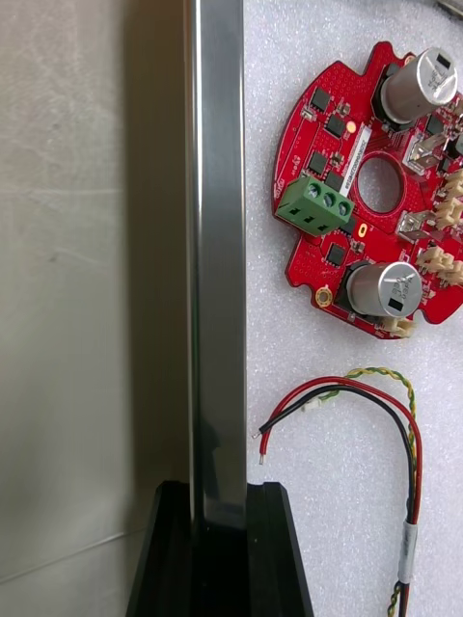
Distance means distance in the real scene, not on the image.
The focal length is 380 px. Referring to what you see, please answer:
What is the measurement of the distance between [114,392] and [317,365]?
75 mm

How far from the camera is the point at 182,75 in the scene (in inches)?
4.03

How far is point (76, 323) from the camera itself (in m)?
0.094

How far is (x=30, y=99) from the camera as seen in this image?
0.280ft

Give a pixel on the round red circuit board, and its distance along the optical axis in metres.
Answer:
(371, 194), 0.138 metres

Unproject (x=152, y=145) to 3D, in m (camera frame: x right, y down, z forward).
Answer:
(-0.019, -0.043, 0.100)

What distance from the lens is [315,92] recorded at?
0.127 m

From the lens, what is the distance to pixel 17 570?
0.091 metres

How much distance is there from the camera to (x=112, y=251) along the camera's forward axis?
96 millimetres

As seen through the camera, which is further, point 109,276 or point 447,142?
point 447,142

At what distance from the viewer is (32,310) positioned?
8.9 centimetres

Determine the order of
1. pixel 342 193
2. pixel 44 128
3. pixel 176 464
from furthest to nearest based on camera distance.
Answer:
pixel 342 193 → pixel 176 464 → pixel 44 128

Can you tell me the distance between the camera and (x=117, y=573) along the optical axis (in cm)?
10.3

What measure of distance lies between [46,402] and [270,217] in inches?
3.44

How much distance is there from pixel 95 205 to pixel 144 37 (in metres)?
0.046

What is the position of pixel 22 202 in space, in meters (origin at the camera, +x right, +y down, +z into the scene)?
(-0.046, -0.024, 0.086)

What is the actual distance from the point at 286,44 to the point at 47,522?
0.159 m

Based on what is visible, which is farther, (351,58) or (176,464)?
(351,58)
